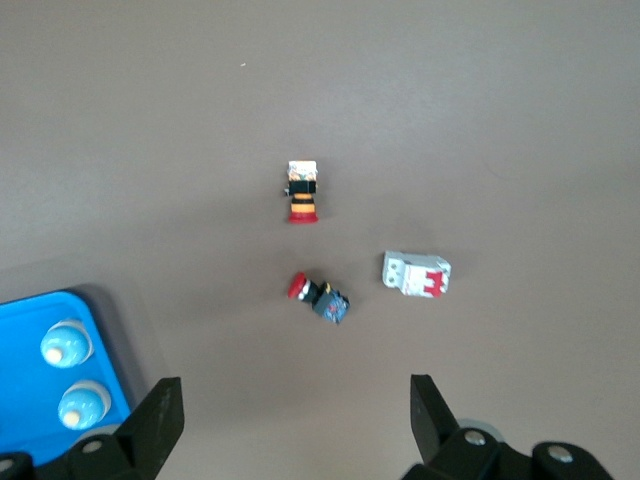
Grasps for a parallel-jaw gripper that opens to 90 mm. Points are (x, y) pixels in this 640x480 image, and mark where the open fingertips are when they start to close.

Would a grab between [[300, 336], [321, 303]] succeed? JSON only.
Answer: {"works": false, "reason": "finger_hits_object"}

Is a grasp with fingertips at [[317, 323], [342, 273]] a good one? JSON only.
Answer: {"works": true}

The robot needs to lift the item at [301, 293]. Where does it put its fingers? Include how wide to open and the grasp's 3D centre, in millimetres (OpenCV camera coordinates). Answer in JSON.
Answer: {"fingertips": [[308, 310], [331, 276]], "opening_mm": 57, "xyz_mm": [-3, 70, 520]}

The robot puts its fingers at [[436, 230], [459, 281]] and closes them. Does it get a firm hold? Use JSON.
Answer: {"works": false, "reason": "slips"}

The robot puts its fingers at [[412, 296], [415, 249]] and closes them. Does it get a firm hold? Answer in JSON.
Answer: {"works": true}

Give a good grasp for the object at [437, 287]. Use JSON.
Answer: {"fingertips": [[412, 296], [420, 252]]}

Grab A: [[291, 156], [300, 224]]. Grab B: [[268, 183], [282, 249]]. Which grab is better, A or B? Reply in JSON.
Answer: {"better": "A", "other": "misses"}

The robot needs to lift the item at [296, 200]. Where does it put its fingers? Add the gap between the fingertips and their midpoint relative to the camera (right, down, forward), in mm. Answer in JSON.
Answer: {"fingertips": [[278, 191], [324, 190]], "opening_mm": 57, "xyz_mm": [-26, -64, 489]}

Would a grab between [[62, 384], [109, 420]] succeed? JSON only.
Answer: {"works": true}

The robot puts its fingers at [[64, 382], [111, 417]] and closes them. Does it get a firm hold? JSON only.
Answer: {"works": true}

